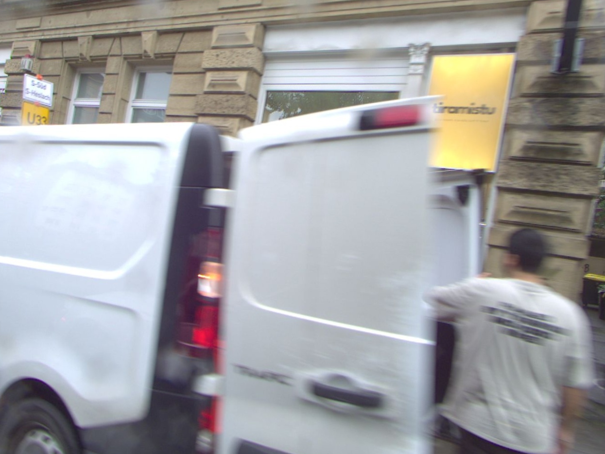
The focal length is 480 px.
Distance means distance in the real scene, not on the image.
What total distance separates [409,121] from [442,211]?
0.31m

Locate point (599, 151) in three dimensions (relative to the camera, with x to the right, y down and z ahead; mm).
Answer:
(3043, -745, 5356)

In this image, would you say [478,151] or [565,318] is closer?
[565,318]

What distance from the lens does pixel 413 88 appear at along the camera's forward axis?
1515 millimetres

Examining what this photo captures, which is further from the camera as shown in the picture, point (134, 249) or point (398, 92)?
point (134, 249)

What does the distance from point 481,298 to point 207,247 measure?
134 cm

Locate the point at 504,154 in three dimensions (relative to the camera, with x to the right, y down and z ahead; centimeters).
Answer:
(235, -81, 596)

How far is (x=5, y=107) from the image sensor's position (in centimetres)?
954

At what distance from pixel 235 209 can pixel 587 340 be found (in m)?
1.64

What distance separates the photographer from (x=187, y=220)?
6.10 feet

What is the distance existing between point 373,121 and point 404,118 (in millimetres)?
162

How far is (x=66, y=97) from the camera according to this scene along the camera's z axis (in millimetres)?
9196

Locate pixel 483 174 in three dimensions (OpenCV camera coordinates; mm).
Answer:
(921, -256, 2605)

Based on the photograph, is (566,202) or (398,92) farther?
(566,202)

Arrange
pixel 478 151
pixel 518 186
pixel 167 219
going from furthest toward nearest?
1. pixel 478 151
2. pixel 518 186
3. pixel 167 219

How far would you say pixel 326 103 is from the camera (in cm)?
171

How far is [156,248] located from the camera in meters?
1.81

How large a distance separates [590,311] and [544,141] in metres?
3.72

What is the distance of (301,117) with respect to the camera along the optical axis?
5.52ft

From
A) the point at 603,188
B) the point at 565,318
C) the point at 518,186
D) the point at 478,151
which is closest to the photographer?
the point at 565,318

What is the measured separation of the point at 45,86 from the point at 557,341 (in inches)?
249

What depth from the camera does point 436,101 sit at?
1623 mm

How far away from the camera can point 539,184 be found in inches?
215
